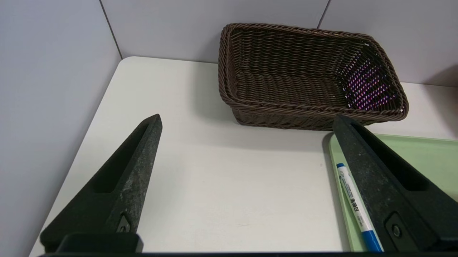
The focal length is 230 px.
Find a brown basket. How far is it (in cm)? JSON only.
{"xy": [307, 71], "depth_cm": 49.5}
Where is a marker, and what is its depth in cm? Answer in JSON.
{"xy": [354, 203], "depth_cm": 35.0}
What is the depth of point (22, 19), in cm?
26.7
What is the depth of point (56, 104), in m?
0.334
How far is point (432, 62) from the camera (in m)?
0.486
